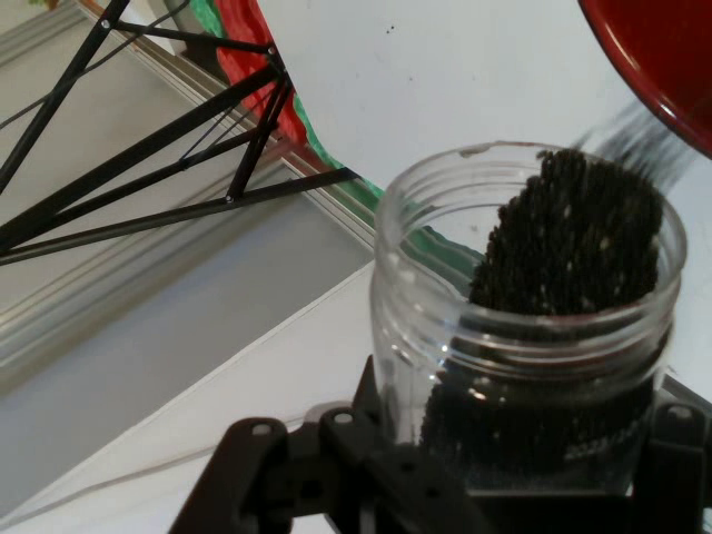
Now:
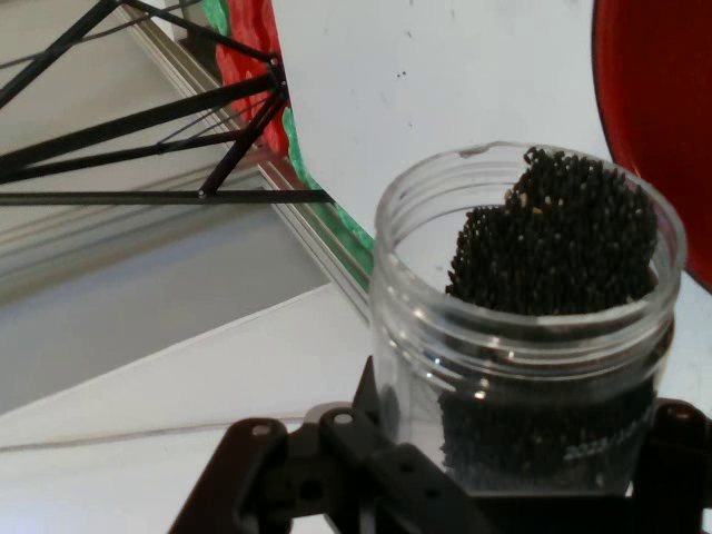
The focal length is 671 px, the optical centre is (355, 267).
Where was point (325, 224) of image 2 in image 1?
[358, 200]
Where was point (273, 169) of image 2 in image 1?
[296, 158]
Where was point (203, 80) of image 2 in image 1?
[210, 85]
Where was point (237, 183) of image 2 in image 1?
[265, 180]
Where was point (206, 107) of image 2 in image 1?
[218, 111]
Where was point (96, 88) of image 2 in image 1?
[112, 118]
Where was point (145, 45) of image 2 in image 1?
[147, 62]
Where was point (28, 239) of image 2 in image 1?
[81, 278]
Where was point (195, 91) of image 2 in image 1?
[205, 98]
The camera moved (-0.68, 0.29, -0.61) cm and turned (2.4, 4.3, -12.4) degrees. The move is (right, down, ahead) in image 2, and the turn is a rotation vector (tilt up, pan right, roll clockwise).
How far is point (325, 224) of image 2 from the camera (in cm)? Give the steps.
Match in image 1: (358, 200)
Lens distortion: small
With the camera's turn undone = (358, 200) rotated by (-2.4, -4.3, 12.4) degrees = (319, 225)
Parallax in x = 319 - 325 = -6 px, too small to triangulate
Depth by eye: about 95.4 cm
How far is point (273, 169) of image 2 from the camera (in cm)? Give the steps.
Match in image 1: (296, 158)
Lens distortion: small
With the camera's turn undone = (296, 158) rotated by (-2.4, -4.3, 12.4) degrees = (268, 170)
Parallax in x = 268 - 273 = -5 px, too small to triangulate
Depth by eye: about 109.2 cm
